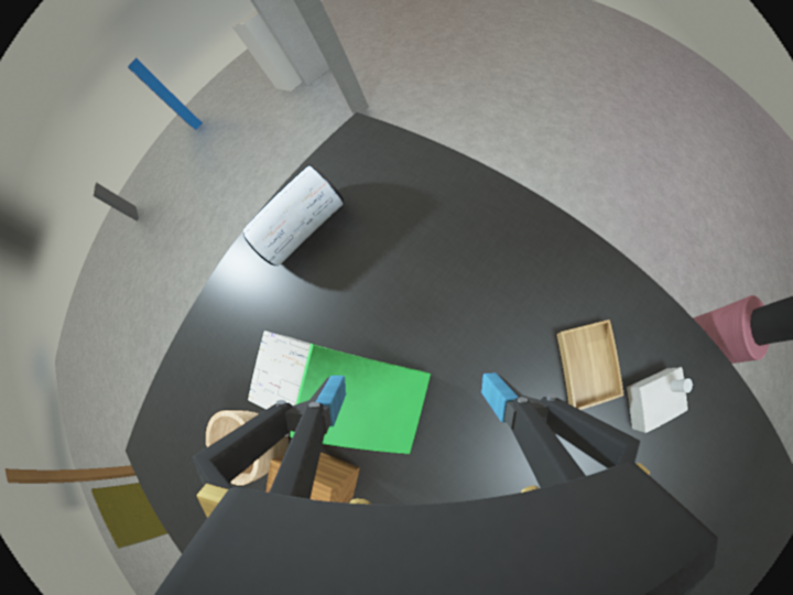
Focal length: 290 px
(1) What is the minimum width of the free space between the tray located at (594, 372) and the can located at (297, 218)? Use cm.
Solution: 28
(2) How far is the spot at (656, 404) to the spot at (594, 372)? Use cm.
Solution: 8
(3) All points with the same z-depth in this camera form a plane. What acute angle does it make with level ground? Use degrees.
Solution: 20
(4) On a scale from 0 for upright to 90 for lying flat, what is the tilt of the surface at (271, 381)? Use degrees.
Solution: 90
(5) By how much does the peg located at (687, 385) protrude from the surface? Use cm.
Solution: 2
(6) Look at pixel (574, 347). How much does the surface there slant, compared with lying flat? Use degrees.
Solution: 0
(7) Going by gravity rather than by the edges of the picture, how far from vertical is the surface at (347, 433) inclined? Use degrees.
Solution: 53
